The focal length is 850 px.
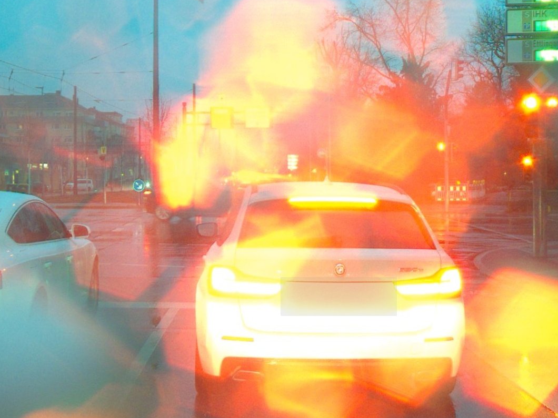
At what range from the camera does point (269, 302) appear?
5179 mm

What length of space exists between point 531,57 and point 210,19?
178 ft

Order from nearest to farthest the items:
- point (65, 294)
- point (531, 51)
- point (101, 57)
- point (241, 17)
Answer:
point (65, 294) < point (531, 51) < point (101, 57) < point (241, 17)

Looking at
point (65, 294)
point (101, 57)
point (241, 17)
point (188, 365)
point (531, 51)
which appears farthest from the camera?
point (241, 17)

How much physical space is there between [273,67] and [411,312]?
214 feet

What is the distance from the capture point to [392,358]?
5179mm

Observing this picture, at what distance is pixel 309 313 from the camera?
17.0 feet

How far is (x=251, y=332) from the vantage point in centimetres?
516

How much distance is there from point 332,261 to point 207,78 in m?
65.2

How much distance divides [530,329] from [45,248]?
3.92 m

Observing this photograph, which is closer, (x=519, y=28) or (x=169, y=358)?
(x=169, y=358)

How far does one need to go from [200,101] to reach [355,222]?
6515 cm

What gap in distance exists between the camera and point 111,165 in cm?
4921

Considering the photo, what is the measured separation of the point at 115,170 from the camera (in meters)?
45.0

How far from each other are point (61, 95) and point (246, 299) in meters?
45.4

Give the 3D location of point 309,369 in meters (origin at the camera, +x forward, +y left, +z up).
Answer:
(5.13, -0.18, -0.92)

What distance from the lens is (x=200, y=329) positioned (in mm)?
5092

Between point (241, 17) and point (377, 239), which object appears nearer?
point (377, 239)

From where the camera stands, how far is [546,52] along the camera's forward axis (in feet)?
62.2

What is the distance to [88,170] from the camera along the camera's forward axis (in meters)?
49.1

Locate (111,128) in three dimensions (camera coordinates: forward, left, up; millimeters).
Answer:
(49108, 9718, 4435)

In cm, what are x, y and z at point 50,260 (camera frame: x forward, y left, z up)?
(616, 165, -35)

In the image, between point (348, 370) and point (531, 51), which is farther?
point (531, 51)
